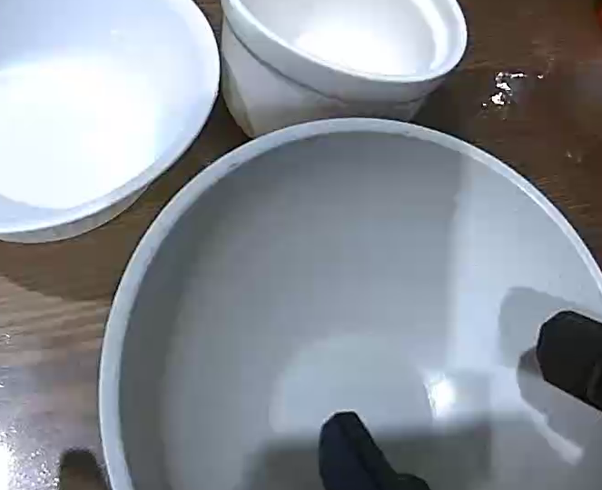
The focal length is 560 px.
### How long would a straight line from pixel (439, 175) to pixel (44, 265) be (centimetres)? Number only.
12.5

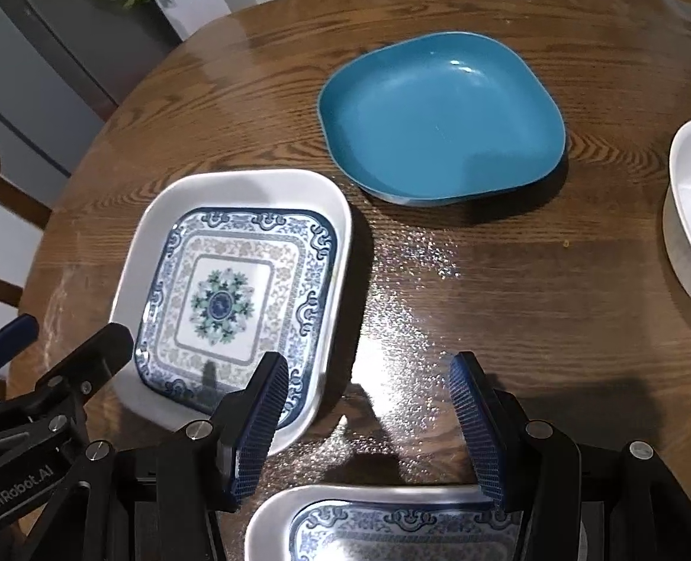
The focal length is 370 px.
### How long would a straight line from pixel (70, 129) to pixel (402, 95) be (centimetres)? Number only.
109.2

